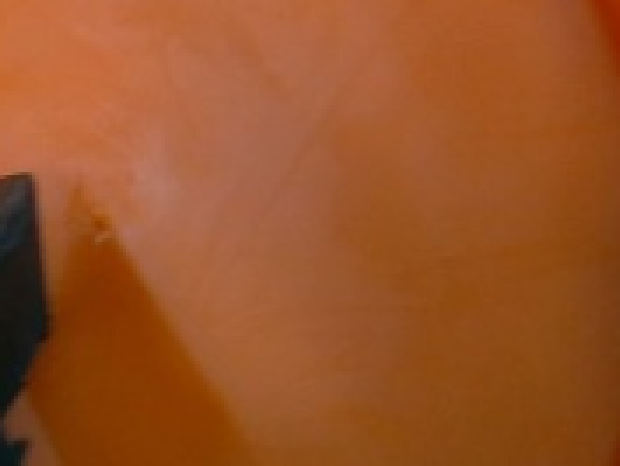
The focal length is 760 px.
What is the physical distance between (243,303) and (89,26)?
0.041 meters

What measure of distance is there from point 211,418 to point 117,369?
12 mm

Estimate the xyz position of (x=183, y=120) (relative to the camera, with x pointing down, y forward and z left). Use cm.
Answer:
(-1.4, 9.3, 1.6)

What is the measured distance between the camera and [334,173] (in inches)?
3.59

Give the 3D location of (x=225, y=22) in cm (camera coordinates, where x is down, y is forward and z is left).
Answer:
(-2.7, 9.5, 1.1)

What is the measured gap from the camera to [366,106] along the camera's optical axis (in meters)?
0.092

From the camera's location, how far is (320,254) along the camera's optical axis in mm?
90

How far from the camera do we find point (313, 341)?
8.8cm

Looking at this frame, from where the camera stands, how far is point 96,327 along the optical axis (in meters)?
0.090

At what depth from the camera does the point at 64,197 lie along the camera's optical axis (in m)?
0.092

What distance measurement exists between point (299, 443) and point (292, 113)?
3.8 cm

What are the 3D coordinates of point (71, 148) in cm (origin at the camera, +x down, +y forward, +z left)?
(-1.1, 9.3, 3.0)

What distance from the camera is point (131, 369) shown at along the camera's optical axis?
8.9 centimetres

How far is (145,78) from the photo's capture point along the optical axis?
94 mm

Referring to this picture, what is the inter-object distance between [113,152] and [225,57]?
0.060 ft

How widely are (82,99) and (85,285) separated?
2.3cm

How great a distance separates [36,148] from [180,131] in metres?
0.018

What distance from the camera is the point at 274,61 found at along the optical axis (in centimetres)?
9.4
